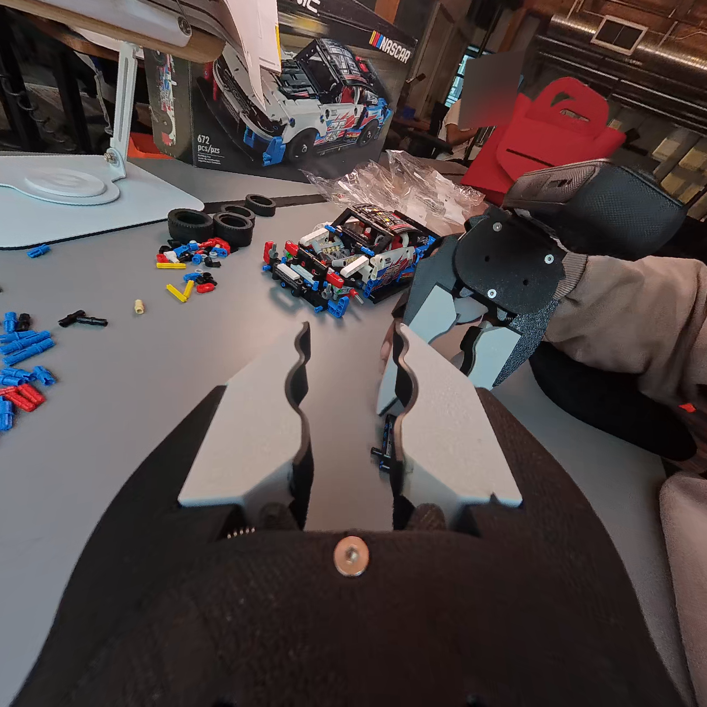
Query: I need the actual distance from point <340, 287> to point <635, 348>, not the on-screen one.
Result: 12 inches
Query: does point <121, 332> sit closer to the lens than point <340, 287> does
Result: yes
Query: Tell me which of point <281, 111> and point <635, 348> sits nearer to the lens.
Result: point <635, 348>
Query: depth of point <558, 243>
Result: 8 inches
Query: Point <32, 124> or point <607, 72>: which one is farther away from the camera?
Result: point <607, 72>
